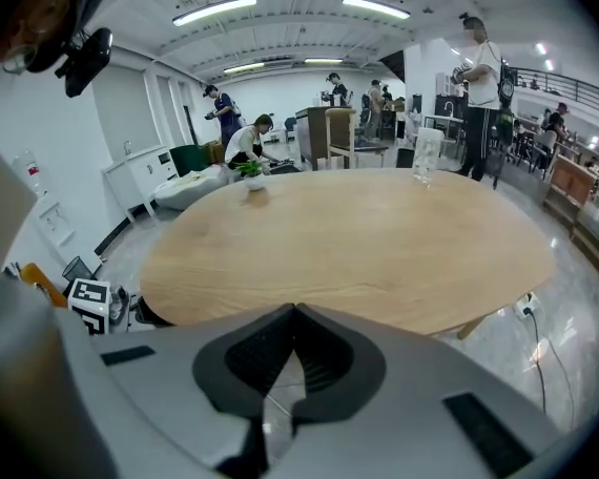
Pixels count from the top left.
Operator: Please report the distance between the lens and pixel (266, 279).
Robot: 200 millimeters
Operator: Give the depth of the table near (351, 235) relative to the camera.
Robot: 247 millimeters
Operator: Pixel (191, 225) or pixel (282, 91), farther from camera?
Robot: Pixel (282, 91)
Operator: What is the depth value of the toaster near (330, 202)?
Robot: Can't see any toaster
